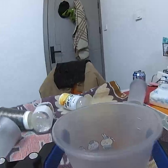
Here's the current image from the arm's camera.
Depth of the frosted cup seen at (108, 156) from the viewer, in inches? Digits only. 2.4
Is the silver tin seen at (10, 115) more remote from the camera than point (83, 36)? no
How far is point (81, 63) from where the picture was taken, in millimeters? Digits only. 1050
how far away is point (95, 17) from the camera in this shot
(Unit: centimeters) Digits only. 177.2
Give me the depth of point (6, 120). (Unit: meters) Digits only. 0.283
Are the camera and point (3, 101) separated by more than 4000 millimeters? no
